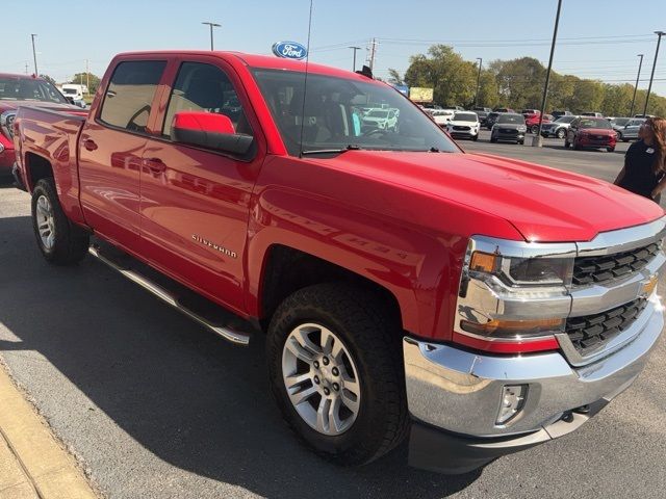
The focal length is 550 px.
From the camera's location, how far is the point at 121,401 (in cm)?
309

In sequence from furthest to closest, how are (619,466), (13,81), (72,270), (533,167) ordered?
(13,81) → (72,270) → (533,167) → (619,466)

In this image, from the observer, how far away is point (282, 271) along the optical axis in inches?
112

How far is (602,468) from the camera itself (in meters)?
2.74

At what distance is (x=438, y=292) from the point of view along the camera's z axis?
2.03m

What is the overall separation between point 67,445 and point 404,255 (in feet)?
6.18

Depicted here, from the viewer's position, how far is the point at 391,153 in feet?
10.2

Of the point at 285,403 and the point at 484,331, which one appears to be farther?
the point at 285,403

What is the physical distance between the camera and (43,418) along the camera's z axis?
2871 millimetres

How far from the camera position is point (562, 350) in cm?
211

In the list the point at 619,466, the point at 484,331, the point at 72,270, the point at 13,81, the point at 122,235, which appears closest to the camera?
the point at 484,331

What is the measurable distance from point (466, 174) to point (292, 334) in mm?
1147

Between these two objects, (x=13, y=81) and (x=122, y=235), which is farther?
(x=13, y=81)

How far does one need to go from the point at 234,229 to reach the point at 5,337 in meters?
2.07

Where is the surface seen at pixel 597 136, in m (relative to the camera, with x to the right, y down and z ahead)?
(13.59, -5.79, 28.42)

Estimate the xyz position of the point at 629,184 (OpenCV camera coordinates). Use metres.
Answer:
(3.19, -0.70, 5.97)

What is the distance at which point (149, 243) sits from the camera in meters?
3.71

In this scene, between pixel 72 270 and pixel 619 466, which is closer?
pixel 619 466

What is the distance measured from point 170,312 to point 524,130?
100 feet

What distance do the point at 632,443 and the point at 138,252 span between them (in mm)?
3272

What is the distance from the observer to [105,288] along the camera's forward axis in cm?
484

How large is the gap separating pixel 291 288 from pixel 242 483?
3.19 feet

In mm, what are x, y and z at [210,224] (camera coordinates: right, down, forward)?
(-679, -141, 3074)
